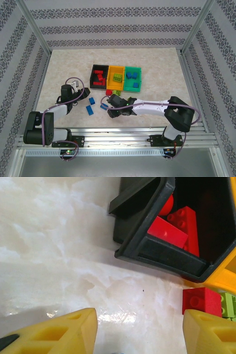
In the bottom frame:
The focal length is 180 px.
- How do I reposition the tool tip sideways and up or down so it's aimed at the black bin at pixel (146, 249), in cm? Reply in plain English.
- You point straight at the black bin at pixel (146, 249) after moving 0.5 cm right and 1.0 cm up.
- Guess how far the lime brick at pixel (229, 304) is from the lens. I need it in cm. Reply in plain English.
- Along the camera's viewing axis, the lime brick at pixel (229, 304) is 23.7 cm out.
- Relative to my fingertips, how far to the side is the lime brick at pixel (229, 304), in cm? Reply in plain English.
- I need to move sideways to line up with the lime brick at pixel (229, 304), and the move is 12.1 cm right.
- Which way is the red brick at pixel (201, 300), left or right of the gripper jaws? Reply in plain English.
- Measured against the claw, the red brick at pixel (201, 300) lies right.
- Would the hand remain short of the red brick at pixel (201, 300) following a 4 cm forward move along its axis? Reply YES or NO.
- YES
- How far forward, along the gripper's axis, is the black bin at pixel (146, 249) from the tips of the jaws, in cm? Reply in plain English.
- Only counting the approach direction, the black bin at pixel (146, 249) is forward of the fingertip plane by 6.5 cm.
